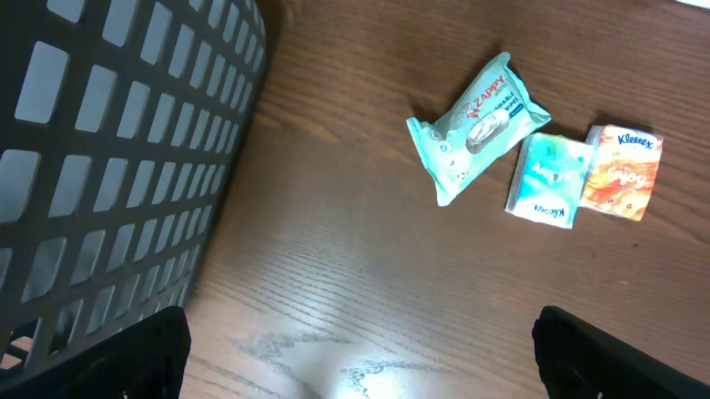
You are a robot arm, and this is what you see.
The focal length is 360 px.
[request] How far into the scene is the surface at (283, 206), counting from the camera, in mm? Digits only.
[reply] 351
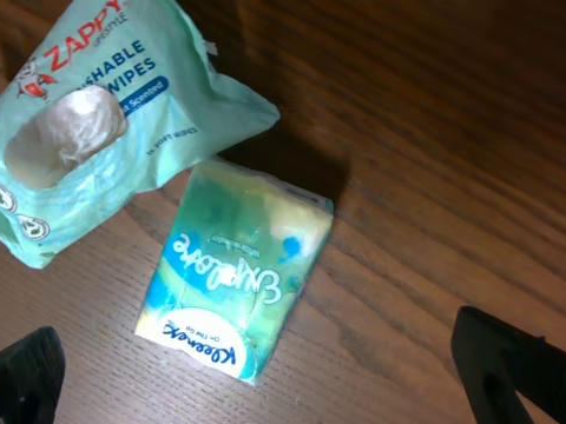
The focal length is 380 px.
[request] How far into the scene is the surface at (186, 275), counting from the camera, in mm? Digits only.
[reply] 132
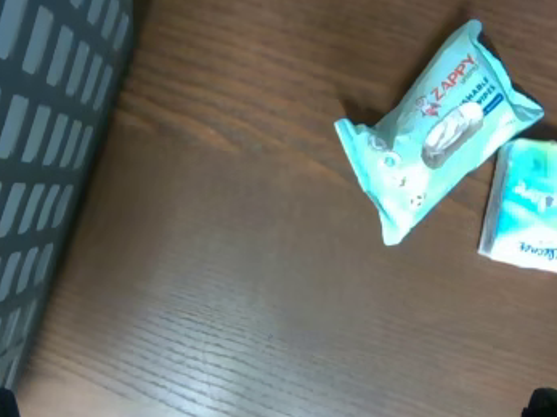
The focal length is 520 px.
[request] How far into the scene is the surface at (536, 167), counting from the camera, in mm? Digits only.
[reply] 310
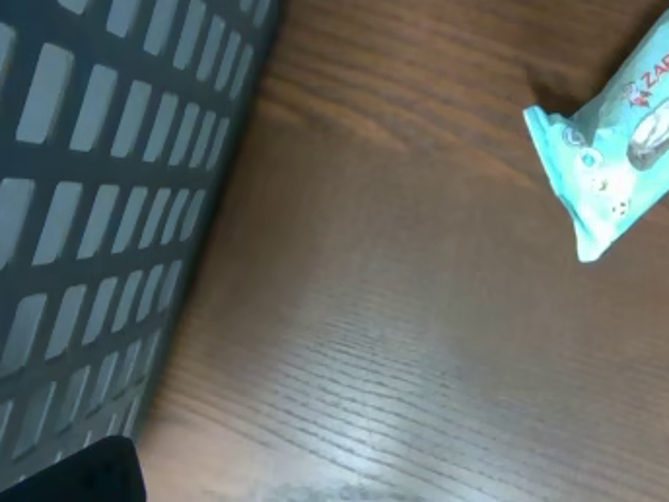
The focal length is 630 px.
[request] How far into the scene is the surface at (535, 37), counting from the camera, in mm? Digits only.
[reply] 324
